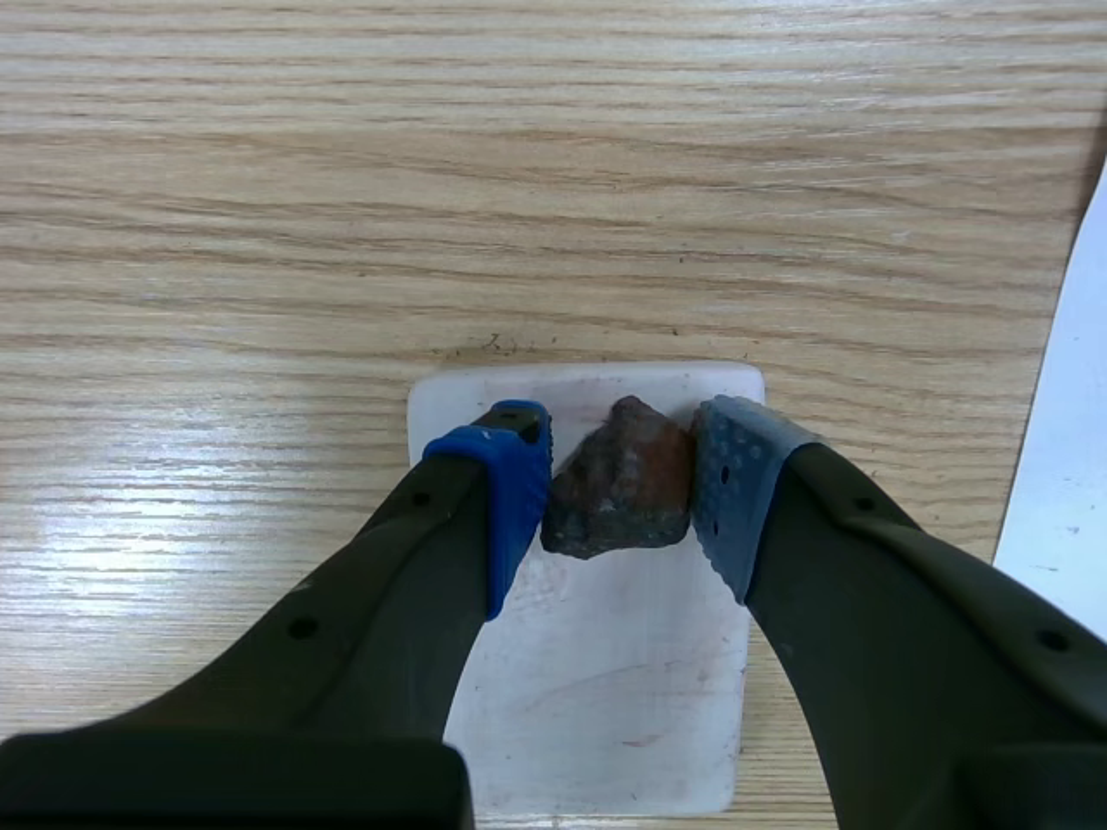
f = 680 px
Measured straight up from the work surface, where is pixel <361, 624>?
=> Roughly 6.1 centimeters.
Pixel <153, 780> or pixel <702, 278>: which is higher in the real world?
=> Pixel <153, 780>.
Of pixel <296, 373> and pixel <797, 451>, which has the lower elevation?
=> Pixel <296, 373>.
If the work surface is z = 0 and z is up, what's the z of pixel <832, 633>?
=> Roughly 4.2 centimeters.
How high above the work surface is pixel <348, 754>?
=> Roughly 8.4 centimeters.
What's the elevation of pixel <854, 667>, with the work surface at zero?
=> Roughly 4.8 centimeters.
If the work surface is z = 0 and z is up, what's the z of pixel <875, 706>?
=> Roughly 5.3 centimeters.
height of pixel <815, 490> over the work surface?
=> Roughly 3.3 centimeters.
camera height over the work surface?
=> Roughly 12.3 centimeters.
